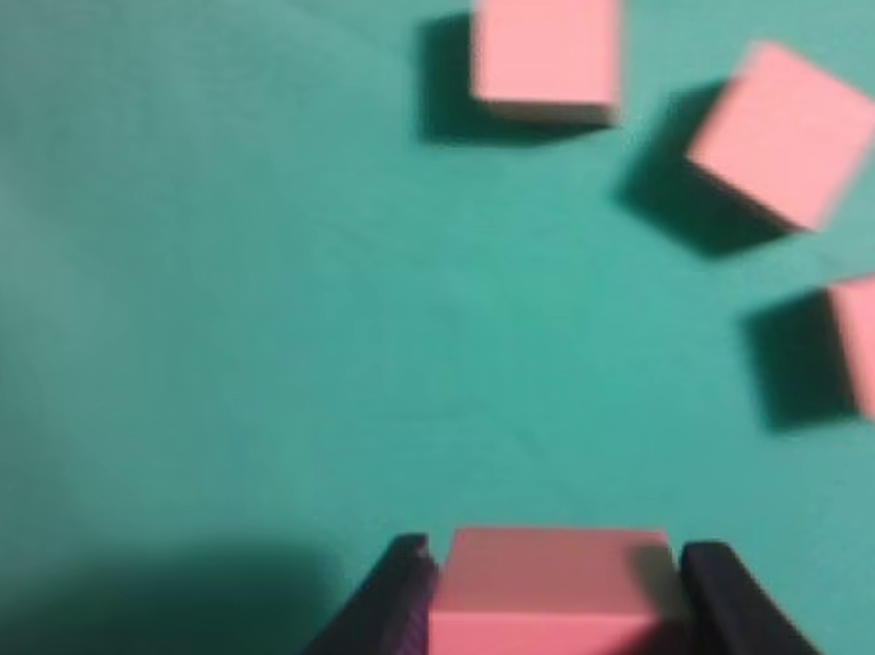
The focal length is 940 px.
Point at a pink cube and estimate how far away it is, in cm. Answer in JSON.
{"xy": [791, 133], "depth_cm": 20.1}
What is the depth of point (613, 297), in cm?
23.6
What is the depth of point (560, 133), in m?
0.235
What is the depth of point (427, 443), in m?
0.245
